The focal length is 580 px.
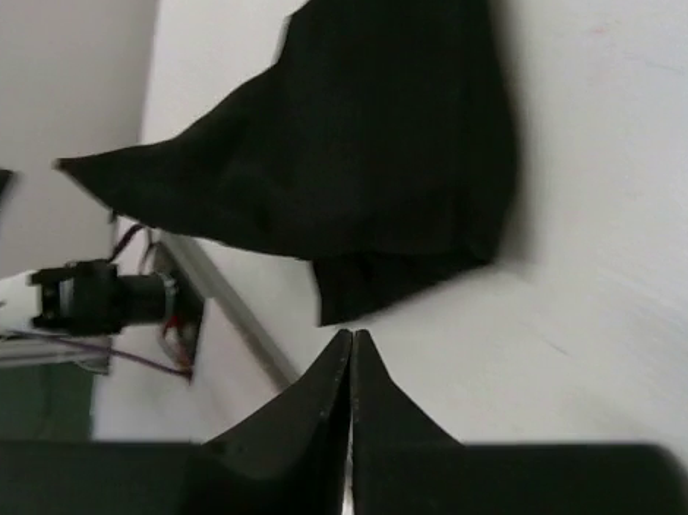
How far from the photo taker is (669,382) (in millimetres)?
226

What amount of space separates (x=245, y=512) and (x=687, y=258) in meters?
0.23

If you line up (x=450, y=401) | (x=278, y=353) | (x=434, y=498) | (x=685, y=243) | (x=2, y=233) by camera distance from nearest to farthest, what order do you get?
(x=434, y=498), (x=685, y=243), (x=450, y=401), (x=278, y=353), (x=2, y=233)

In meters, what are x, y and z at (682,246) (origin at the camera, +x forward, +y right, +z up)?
(0.223, 0.137, 0.005)

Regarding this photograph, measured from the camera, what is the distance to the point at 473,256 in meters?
0.29

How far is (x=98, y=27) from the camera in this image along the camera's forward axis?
0.83 m

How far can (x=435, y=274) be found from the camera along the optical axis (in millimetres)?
329

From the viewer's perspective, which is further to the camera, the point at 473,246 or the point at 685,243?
the point at 473,246

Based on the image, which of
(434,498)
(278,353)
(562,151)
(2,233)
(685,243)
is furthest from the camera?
(2,233)

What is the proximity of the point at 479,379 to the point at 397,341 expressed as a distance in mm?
73

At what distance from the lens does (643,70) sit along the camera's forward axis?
23.9cm

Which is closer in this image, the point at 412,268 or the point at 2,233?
the point at 412,268

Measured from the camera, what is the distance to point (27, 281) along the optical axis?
24.45 inches

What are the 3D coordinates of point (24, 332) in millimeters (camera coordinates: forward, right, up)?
(616, -336, -80)

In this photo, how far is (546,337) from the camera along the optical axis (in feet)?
0.91

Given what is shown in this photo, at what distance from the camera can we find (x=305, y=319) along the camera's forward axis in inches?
18.59

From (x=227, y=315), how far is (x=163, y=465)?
571mm

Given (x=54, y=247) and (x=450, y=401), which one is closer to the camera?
(x=450, y=401)

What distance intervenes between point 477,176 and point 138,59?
761 mm

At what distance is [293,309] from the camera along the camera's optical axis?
489 millimetres

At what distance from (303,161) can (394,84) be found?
70 millimetres

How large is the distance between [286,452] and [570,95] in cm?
24.9

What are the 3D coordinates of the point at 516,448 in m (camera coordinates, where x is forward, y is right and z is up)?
(0.033, 0.010, -0.011)
